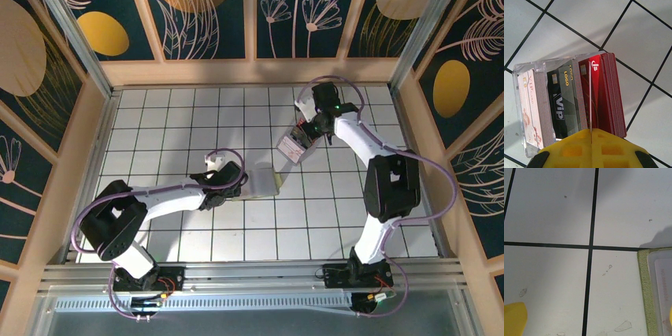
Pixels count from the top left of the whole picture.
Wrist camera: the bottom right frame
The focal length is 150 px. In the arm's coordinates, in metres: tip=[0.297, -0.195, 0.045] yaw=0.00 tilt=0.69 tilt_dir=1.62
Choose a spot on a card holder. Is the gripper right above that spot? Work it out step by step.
Card holder: pixel (646, 293)
Where the gripper would land: (598, 304)
Offset right in the image ~ 0.043 m
Offset up in the image ~ 0.010 m
Image right, in the arm's axes = (cos(yaw), sin(yaw)) = (cos(0.00), sin(0.00)) = (1.000, 0.000)
Image up, in the arm's axes = (-sin(yaw), cos(yaw)) = (0.000, 1.000)
Move = offset right * image right + offset up * image up = 0.043 * (1.000, 0.000) + 0.010 * (0.000, 1.000) = (0.043, 0.010) m
Goal = tip + move = (0.297, -0.195) + (0.043, 0.010) = (0.340, -0.185) m
Distance to move = sqrt(0.043**2 + 0.010**2) = 0.044 m
Lined up (within 0.02 m)? 0.044 >= 0.02, so no
